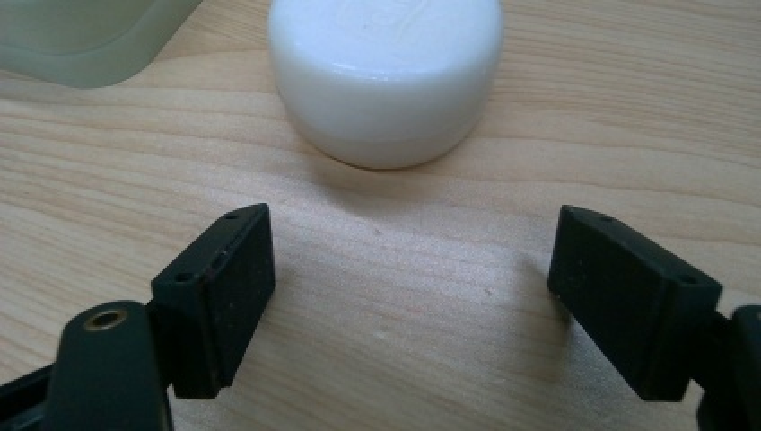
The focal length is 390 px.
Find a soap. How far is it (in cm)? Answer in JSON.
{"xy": [386, 76], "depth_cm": 9.1}
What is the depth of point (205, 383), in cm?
6.4
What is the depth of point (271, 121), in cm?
12.9
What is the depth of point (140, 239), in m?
0.11
